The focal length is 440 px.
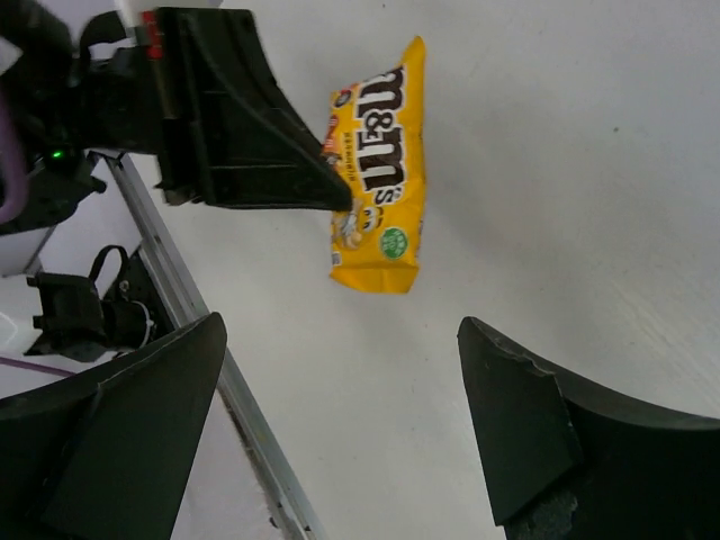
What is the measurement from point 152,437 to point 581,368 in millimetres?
308

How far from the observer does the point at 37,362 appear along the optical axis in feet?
2.11

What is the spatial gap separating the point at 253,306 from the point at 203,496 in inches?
8.64

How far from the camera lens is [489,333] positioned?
0.407 feet

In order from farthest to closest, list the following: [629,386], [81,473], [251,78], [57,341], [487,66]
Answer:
1. [57,341]
2. [487,66]
3. [629,386]
4. [251,78]
5. [81,473]

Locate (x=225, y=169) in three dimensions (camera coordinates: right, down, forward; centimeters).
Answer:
(-7.4, -5.9, 24.2)

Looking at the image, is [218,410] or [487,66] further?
[218,410]

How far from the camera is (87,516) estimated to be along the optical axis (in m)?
0.08

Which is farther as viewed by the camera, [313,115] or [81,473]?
[313,115]

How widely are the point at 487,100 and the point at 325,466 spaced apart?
0.37m

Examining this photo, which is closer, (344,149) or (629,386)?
(344,149)

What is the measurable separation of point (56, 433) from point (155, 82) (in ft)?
0.64

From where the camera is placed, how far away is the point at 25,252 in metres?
0.75

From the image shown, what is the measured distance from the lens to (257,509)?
17.57 inches

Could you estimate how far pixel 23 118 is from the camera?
235 millimetres

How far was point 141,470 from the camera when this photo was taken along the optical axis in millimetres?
93

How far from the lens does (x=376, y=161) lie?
0.23m

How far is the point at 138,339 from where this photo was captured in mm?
536

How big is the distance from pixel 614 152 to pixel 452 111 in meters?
0.14

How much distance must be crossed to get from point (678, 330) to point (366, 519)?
0.29 m

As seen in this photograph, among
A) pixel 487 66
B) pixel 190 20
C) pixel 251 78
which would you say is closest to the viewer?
pixel 190 20

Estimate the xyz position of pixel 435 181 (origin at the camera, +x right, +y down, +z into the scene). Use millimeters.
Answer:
(68, -86, 400)

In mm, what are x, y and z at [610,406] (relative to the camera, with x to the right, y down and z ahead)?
(43, 22, 75)
